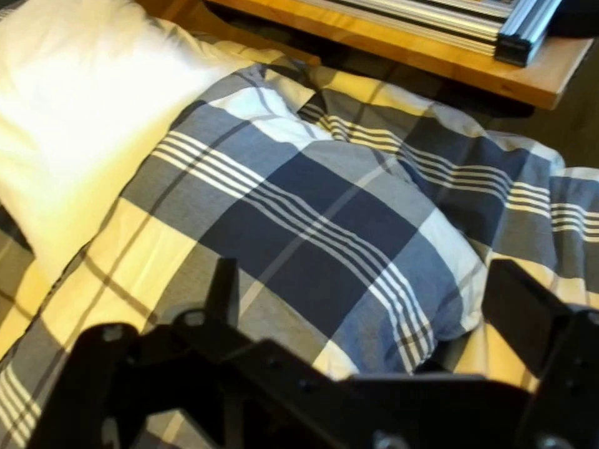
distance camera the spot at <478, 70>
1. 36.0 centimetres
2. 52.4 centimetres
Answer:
2
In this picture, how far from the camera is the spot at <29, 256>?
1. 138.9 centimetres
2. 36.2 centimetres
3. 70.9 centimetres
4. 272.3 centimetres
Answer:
3
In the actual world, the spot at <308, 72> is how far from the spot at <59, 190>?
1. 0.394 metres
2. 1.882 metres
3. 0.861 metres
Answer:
1
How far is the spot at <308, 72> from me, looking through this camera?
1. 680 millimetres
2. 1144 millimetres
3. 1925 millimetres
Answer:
1
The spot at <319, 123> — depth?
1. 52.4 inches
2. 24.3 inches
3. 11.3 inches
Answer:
2
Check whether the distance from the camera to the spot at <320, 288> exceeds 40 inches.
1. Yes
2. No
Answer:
2
